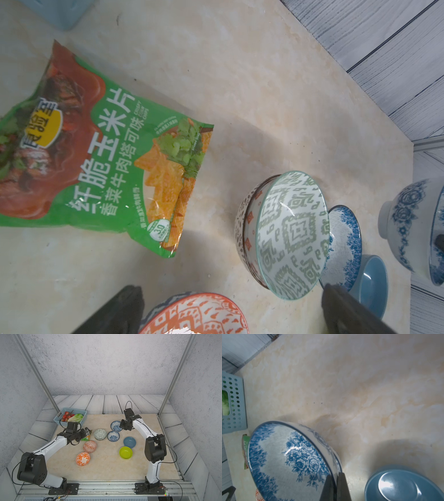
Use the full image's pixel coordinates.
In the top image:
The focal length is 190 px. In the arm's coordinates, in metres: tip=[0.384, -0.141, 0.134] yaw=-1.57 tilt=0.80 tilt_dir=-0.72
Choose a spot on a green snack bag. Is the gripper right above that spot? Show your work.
Green snack bag: at (87, 166)
Where the gripper would land: (166, 249)
Offset right in the picture ≈ -0.061 m
Offset up in the picture ≈ 0.064 m
Picture right, in the arm's axes = (cos(yaw), sin(yaw)) = (cos(-1.57), sin(-1.57)) = (0.001, -1.000)
Picture up, in the arm's axes = (-sin(yaw), cos(yaw)) = (1.000, 0.001)
Move = offset right × picture right + offset up × picture up = -0.061 × (0.001, -1.000) + 0.064 × (1.000, 0.001) = (0.064, 0.061) m
New position = tip + move = (0.384, -0.141) + (0.064, 0.061) = (0.448, -0.080) m
Distance to move = √(0.064² + 0.061²) = 0.088 m
Lined up (within 0.02 m)? 0.088 ≥ 0.02, so no
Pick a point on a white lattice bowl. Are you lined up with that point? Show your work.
White lattice bowl: at (241, 225)
Where the gripper would land: (166, 249)
Offset right in the picture ≈ 0.061 m
Offset up in the picture ≈ 0.018 m
Picture right, in the arm's axes = (cos(yaw), sin(yaw)) = (cos(-1.57), sin(-1.57)) = (0.001, -1.000)
Picture up, in the arm's axes = (-sin(yaw), cos(yaw)) = (1.000, 0.001)
Move = offset right × picture right + offset up × picture up = 0.061 × (0.001, -1.000) + 0.018 × (1.000, 0.001) = (0.018, -0.061) m
New position = tip + move = (0.384, -0.141) + (0.018, -0.061) = (0.402, -0.202) m
Distance to move = √(0.018² + (-0.061)²) = 0.064 m
Lined up (within 0.02 m)? 0.064 ≥ 0.02, so no
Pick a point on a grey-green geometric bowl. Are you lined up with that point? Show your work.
Grey-green geometric bowl: at (290, 234)
Where the gripper would land: (166, 249)
Offset right in the picture ≈ 0.151 m
Offset up in the picture ≈ 0.000 m
Picture right, in the arm's axes = (cos(yaw), sin(yaw)) = (cos(-1.57), sin(-1.57)) = (0.001, -1.000)
Picture up, in the arm's axes = (-sin(yaw), cos(yaw)) = (1.000, 0.001)
Move = offset right × picture right + offset up × picture up = 0.151 × (0.001, -1.000) + 0.000 × (1.000, 0.001) = (0.000, -0.151) m
New position = tip + move = (0.384, -0.141) + (0.000, -0.151) = (0.384, -0.292) m
Distance to move = √(0.000² + (-0.151)²) = 0.151 m
Lined up (within 0.02 m)? 0.151 ≥ 0.02, so no
